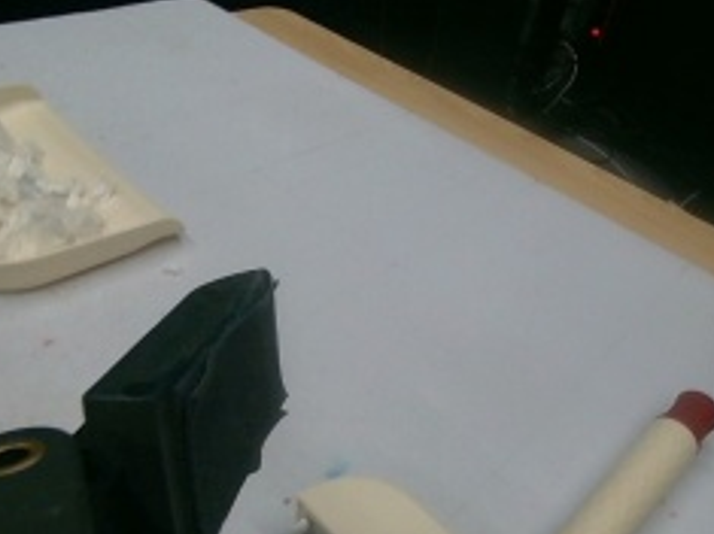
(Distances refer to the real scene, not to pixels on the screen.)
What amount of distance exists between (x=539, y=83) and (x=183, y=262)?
1706mm

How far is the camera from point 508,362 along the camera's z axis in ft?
1.04

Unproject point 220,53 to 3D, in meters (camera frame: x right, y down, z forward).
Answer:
(-0.109, -0.175, 0.567)

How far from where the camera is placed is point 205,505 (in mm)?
74

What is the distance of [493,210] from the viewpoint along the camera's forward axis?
42.5 centimetres

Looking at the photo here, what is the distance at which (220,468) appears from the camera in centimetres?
7.8

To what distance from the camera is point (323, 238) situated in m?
0.38

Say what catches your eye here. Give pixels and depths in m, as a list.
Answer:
- dustpan (34,253): 0.333 m

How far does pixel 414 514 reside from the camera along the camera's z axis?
0.740ft

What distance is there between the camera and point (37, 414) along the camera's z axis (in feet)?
0.90

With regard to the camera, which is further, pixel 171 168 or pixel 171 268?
pixel 171 168

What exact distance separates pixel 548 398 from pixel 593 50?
1842 mm

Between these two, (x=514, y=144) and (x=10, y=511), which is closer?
(x=10, y=511)

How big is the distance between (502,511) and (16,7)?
0.96 meters

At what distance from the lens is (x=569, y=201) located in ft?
1.46

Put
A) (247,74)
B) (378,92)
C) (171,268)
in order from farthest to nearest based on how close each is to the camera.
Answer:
(378,92) → (247,74) → (171,268)

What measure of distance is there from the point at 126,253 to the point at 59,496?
0.30 meters

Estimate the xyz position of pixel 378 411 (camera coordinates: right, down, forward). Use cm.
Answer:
(1.0, 6.3, 28.9)
